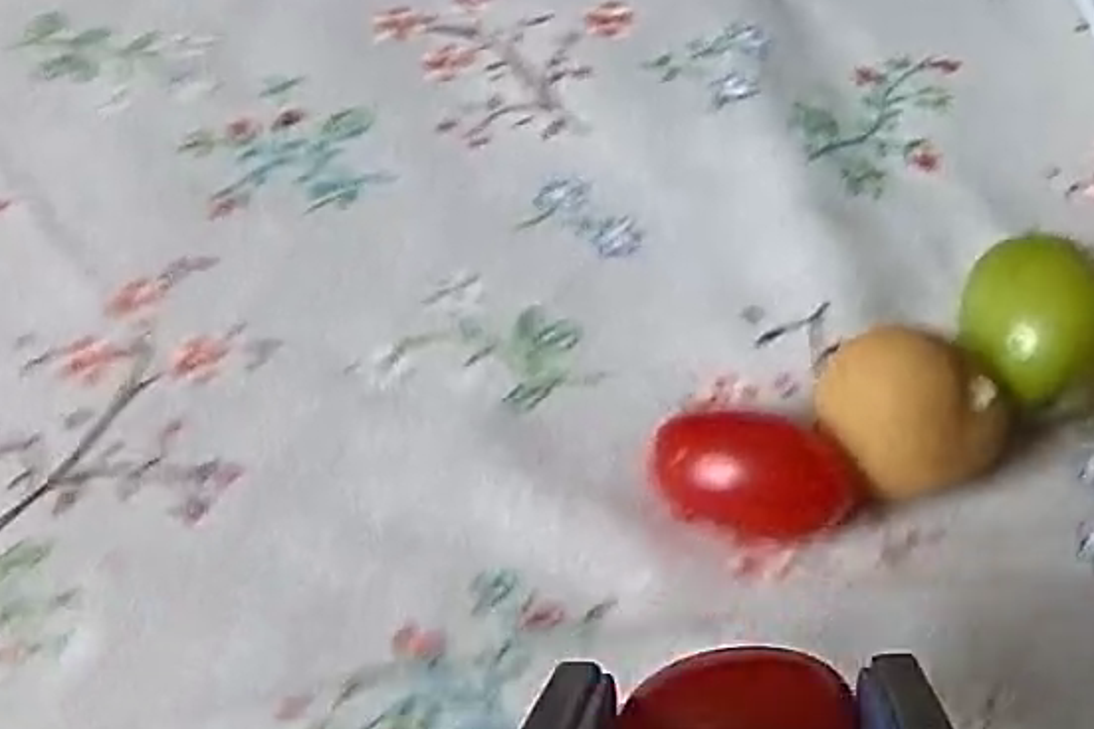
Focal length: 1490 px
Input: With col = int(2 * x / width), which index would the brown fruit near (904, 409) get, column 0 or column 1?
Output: column 1
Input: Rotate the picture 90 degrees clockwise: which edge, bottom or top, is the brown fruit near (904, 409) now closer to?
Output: bottom
